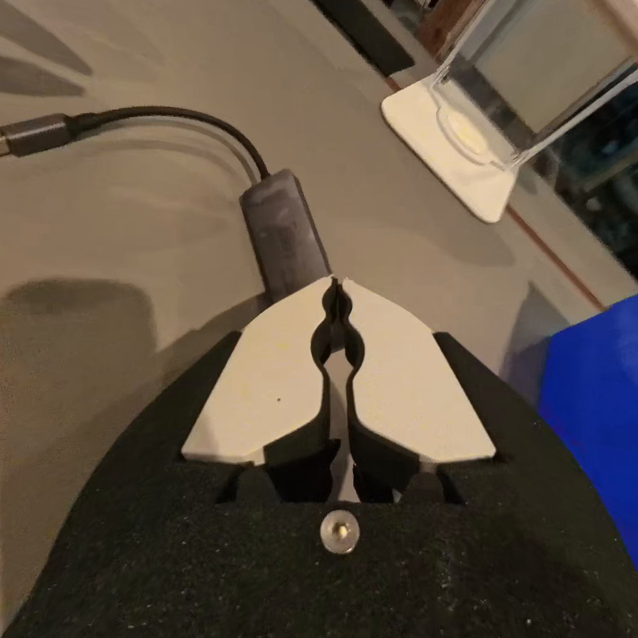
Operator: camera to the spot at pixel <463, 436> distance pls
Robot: Its depth is about 2.6 in.
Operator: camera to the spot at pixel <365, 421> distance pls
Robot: Its depth is about 2.7 in.
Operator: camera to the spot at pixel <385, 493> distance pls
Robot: Its depth is about 6.2 in.
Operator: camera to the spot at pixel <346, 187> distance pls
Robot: Its depth is about 9.4 in.
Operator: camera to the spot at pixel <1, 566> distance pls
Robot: Its depth is about 4.0 in.
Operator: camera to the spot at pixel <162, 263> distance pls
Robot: Its depth is about 6.1 in.
